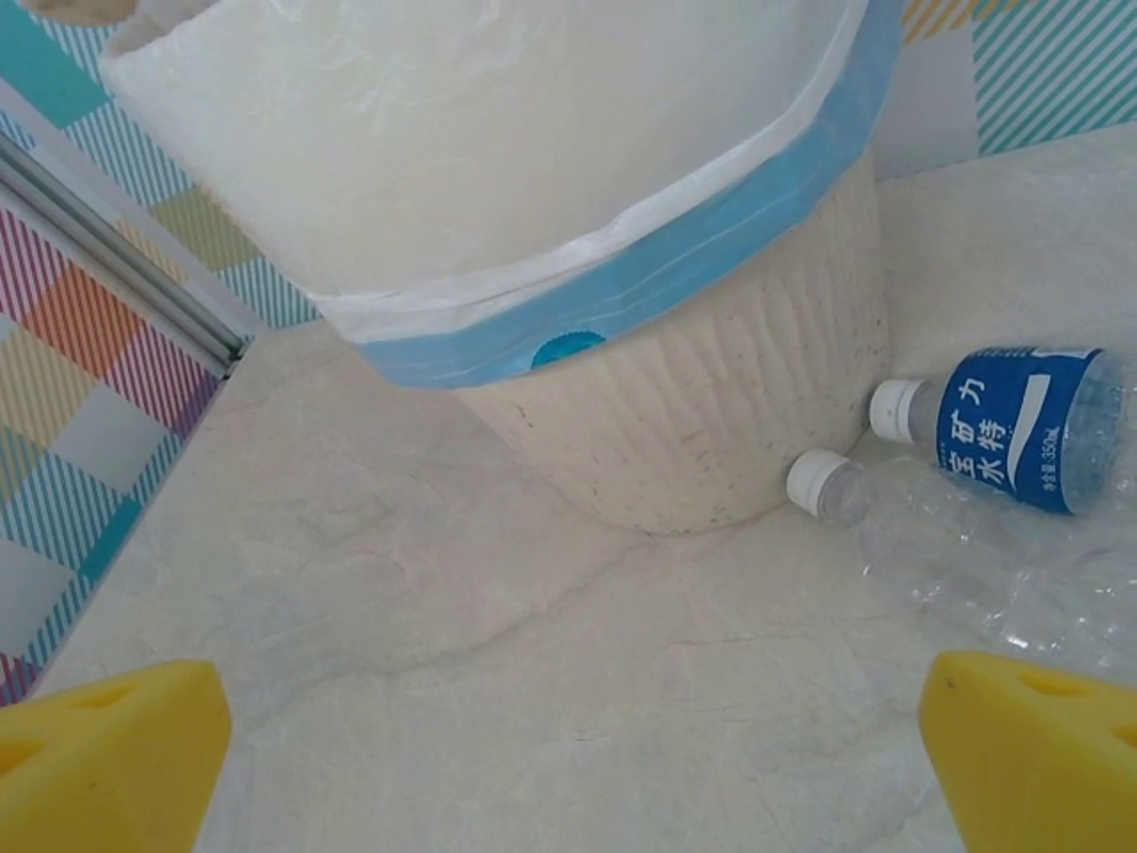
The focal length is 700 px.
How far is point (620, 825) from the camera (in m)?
0.30
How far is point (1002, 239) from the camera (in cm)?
38.7
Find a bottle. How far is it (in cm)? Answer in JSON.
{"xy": [1033, 422], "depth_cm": 26.0}
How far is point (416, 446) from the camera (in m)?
0.52
